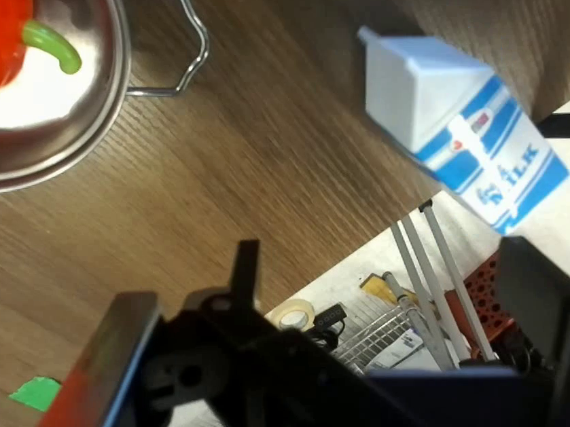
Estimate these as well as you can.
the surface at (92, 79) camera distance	18 centimeters.
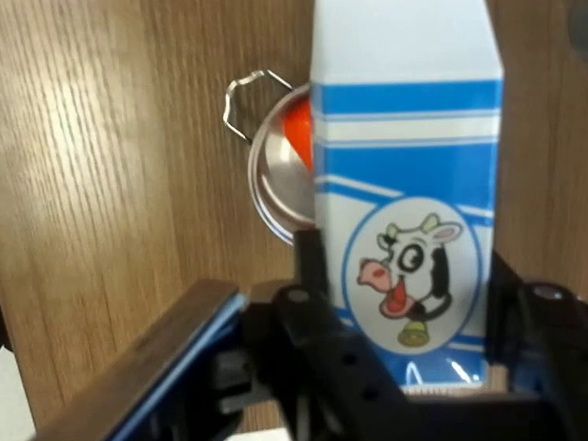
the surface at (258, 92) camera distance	32 centimeters.
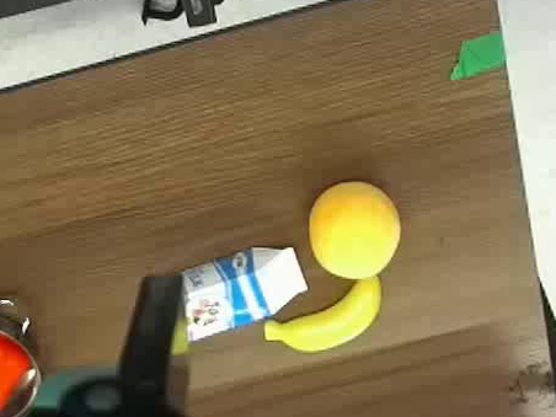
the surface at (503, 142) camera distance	66 centimeters.
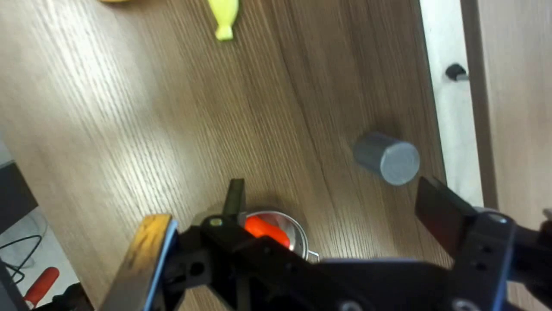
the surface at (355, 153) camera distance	38 centimeters.
